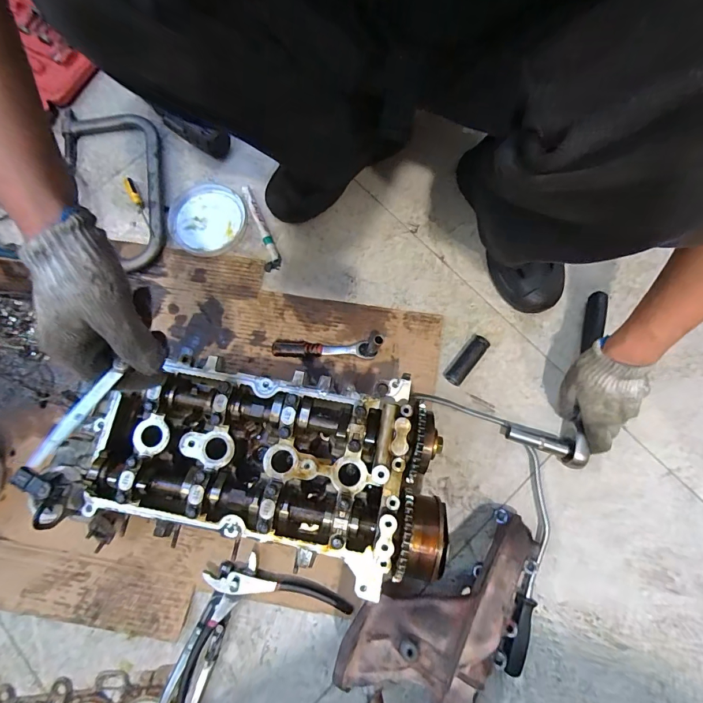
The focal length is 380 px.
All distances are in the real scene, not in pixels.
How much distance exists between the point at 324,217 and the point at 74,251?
405 mm

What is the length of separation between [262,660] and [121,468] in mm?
320

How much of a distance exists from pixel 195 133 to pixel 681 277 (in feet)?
2.25

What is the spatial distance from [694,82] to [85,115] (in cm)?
85.2

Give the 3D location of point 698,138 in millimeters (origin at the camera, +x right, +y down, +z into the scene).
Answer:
(165, -101, 181)

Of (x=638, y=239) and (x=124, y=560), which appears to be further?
(x=124, y=560)

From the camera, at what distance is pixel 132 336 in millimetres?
305

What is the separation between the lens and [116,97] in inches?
27.36

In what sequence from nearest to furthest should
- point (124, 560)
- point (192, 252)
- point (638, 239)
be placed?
point (638, 239)
point (124, 560)
point (192, 252)

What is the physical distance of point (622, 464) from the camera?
1.742 ft

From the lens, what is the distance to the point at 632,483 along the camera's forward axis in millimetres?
526

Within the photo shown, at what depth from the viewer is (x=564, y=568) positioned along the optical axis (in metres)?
0.51

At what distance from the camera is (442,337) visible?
0.57 metres

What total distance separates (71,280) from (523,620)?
61.1cm

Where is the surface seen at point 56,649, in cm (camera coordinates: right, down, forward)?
(-38.8, 39.2, 50.3)

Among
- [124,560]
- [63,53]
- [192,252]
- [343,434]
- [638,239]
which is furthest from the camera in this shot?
[63,53]

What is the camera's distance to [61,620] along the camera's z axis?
49.4 cm

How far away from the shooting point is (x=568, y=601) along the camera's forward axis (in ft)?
1.63

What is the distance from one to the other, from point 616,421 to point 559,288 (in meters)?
0.20

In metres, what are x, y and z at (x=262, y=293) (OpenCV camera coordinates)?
(-0.139, -0.090, 0.595)

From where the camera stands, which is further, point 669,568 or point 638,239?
point 669,568

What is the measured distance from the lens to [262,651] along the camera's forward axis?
1.637 ft

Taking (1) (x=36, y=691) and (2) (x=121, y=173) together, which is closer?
(1) (x=36, y=691)
